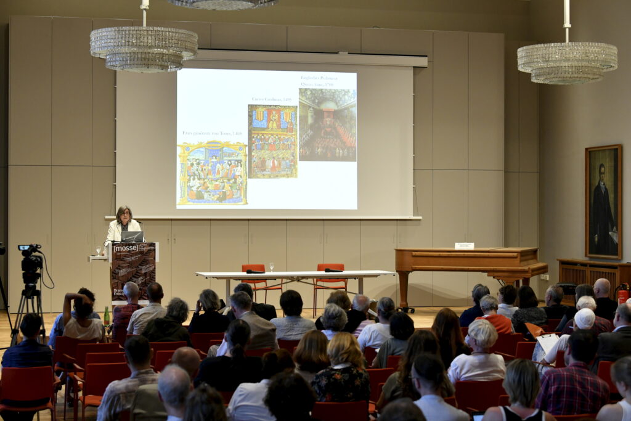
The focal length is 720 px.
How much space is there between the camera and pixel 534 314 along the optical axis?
6.24m

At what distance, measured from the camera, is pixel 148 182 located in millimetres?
11055

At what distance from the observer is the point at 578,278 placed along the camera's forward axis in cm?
1137

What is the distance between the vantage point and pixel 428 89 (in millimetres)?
11938

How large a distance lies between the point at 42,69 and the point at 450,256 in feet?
21.9

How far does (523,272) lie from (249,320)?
18.7ft

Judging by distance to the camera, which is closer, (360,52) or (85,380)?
(85,380)

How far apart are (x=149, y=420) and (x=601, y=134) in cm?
957

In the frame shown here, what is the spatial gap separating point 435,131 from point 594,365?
7.56 meters

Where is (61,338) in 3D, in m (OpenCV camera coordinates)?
(-1.89, 0.96, 5.39)

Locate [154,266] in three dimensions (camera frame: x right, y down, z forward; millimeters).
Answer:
(-1820, 633, 8172)

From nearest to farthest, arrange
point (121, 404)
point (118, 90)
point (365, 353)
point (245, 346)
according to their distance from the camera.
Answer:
point (121, 404)
point (245, 346)
point (365, 353)
point (118, 90)

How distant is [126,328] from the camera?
6156 mm

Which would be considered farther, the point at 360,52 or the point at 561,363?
the point at 360,52

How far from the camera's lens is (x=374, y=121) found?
11.6m

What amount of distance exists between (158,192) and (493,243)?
553 centimetres

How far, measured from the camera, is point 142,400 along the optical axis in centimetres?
337

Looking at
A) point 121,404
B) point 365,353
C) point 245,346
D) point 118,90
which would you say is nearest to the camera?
point 121,404

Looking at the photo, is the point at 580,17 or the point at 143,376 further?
the point at 580,17

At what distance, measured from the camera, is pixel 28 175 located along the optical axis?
10883mm

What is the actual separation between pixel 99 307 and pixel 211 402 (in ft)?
29.6

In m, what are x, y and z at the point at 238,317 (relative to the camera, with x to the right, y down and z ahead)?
(-0.58, 0.81, 5.44)

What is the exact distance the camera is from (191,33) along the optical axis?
287 inches
